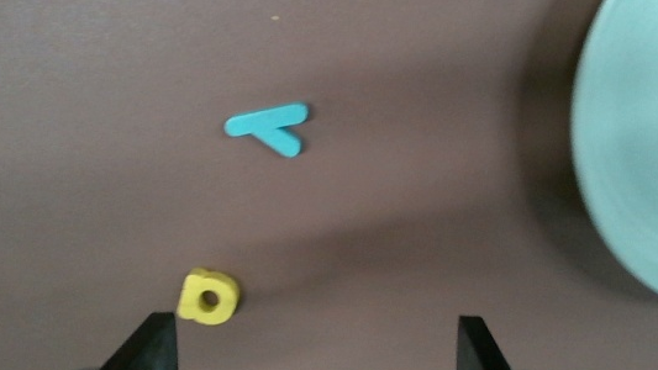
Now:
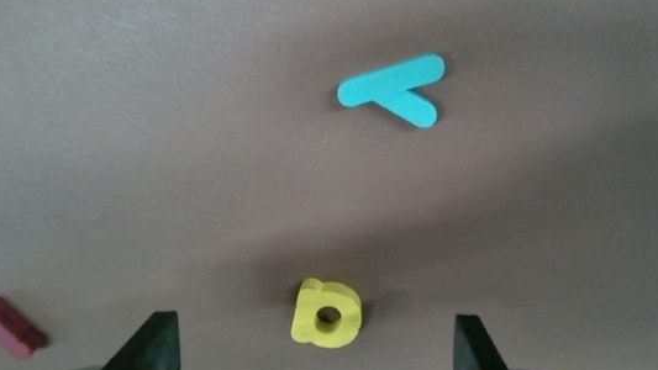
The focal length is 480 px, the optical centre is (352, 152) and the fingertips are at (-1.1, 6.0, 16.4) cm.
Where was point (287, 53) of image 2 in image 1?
[190, 91]
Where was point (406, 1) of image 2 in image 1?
[283, 62]
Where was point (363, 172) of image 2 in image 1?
[243, 186]
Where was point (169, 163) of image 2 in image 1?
[90, 167]
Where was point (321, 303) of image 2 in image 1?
[204, 288]
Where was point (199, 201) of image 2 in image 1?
[112, 199]
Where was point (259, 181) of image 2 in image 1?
[162, 187]
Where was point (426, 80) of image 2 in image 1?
[293, 122]
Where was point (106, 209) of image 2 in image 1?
[34, 199]
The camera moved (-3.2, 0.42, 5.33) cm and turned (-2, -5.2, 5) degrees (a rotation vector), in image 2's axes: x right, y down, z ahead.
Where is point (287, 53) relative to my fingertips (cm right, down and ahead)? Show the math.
Match in image 1: (190, 91)
Lens distortion: small
With the camera's turn undone = (190, 91) rotated by (2, 5.2, -5) degrees = (231, 88)
Shift in x = 231 - 287 = -56 px
Pixels from centre = 231 - 352 = -121 px
Depth = (focal length * move right - pixels from centre * move ahead) / shift = (480 * (-3.2) - (-121) * 5.33) / (-56) = (-1536 - (-644.93)) / (-56) = -891.07 / (-56) = 15.9 cm
Right of the camera = (x - centre x) * depth / focal length = (287 - 352) * 15.9 / 480 = -2.2 cm
Down from the camera = (y - centre y) * depth / focal length = (53 - 152) * 15.9 / 480 = -3.3 cm
Offset = (right, down, depth) - fingertips = (-2.2, -3.3, 15.9) - (-1.1, 6.0, 16.4) = (-1.1, -9.3, -0.5) cm
Between the fingers? no
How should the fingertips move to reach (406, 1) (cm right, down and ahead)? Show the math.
Match in image 1: (283, 62)
Lens distortion: small
With the camera's turn undone = (283, 62) rotated by (2, 5.2, -5) degrees = (318, 50)
Shift in x = 318 - 406 = -88 px
Pixels from centre = 318 - 352 = -34 px
Depth = (focal length * move right - pixels from centre * move ahead) / shift = (480 * (-3.2) - (-34) * 5.33) / (-88) = (-1536 - (-181.22)) / (-88) = -1354.78 / (-88) = 15.4 cm
Right of the camera = (x - centre x) * depth / focal length = (406 - 352) * 15.4 / 480 = 1.7 cm
Down from the camera = (y - centre y) * depth / focal length = (1 - 152) * 15.4 / 480 = -4.8 cm
Offset = (right, down, depth) - fingertips = (1.7, -4.8, 15.4) - (-1.1, 6.0, 16.4) = (2.8, -10.8, -1.0) cm
Between the fingers? no
